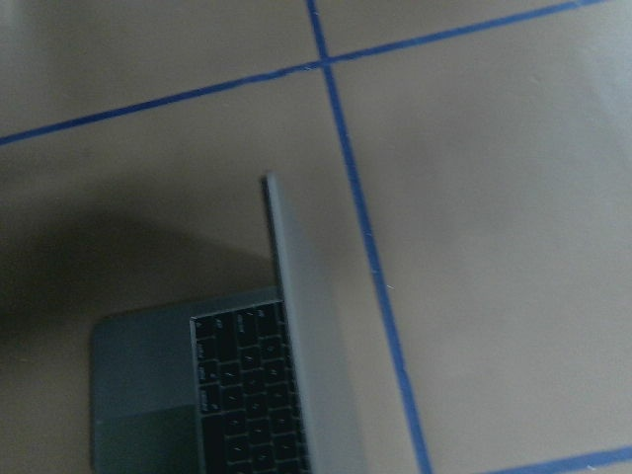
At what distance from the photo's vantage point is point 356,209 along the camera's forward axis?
422 millimetres

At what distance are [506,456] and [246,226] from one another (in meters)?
0.284

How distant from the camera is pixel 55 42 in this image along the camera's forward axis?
0.537m

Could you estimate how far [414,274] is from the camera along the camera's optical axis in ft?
1.299

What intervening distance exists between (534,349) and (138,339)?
333 mm

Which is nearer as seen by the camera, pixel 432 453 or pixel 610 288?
pixel 432 453

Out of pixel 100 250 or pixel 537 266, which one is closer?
pixel 537 266

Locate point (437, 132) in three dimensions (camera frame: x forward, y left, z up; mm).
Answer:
(439, -116, 102)

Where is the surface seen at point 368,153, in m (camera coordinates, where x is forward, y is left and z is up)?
(0.440, -0.050, 0.083)

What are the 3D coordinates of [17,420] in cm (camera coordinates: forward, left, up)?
(39.6, 26.0, -15.7)

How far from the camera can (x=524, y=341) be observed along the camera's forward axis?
0.367 meters

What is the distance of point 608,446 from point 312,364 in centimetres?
27.1

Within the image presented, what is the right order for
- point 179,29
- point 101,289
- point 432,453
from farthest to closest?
1. point 179,29
2. point 101,289
3. point 432,453

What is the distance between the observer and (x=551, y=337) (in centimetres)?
36.5

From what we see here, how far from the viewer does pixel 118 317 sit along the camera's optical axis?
41.5 cm

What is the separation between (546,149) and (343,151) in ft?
0.612

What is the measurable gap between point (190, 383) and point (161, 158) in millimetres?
224

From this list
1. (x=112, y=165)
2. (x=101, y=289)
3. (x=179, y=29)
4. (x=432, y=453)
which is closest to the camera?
(x=432, y=453)

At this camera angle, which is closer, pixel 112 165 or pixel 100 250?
pixel 100 250

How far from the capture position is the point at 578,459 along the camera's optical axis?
33.5 centimetres

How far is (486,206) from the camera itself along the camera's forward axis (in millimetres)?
408

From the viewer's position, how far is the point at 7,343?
1.383ft

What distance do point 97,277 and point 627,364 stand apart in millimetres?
456
